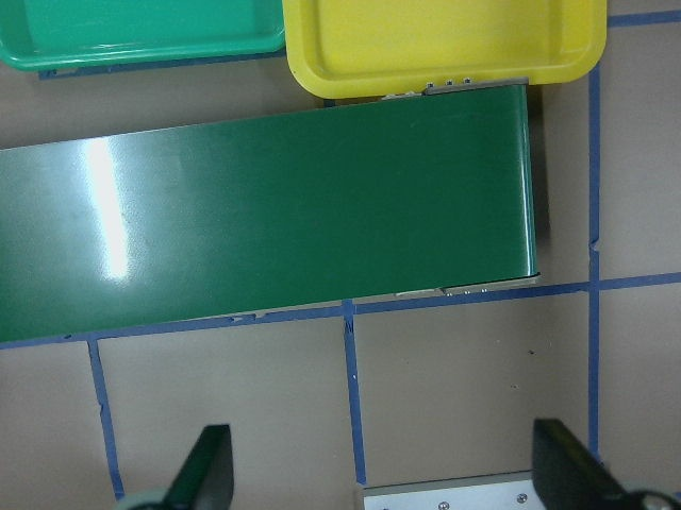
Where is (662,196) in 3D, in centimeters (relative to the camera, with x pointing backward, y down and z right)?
(-46.5, -5.6, 30.1)

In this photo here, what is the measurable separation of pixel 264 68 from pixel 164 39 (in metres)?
0.09

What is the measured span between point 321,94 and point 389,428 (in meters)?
0.33

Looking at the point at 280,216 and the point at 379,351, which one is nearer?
the point at 280,216

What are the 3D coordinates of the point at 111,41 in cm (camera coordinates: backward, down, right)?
(-42.4, -18.4, -19.9)

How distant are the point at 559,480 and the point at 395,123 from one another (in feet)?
0.98

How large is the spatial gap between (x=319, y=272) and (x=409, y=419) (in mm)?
203

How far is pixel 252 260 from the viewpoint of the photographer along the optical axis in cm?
39.3

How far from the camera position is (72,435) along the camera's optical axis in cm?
49.2

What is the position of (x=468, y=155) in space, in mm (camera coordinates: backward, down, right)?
(-383, -77, 98)

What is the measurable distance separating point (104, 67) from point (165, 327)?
240mm

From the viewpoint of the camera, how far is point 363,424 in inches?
19.65

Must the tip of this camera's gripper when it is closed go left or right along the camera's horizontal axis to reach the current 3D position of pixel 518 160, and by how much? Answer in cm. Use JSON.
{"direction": "right", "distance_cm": 12.5}

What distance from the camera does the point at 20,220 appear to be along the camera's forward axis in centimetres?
38.3

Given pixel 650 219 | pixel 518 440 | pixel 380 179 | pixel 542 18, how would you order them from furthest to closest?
pixel 518 440
pixel 650 219
pixel 542 18
pixel 380 179

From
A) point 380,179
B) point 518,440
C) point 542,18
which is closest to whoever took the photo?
point 380,179

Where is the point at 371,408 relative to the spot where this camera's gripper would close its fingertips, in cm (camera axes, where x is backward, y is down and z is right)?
(-33.6, 9.6, 1.7)

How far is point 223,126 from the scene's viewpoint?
37.6 cm

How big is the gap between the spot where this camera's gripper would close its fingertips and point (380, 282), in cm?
24.1

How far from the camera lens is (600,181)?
460 millimetres

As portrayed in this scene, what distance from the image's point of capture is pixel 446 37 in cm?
43.3

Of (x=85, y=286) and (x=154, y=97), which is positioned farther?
(x=154, y=97)

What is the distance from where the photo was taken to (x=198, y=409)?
0.49m

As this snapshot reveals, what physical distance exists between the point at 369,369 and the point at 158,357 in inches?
8.10

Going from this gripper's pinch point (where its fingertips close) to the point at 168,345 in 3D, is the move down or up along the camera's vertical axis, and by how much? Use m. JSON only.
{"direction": "down", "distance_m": 0.030}

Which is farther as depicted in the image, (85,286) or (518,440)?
(518,440)

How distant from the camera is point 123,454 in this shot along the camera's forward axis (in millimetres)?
497
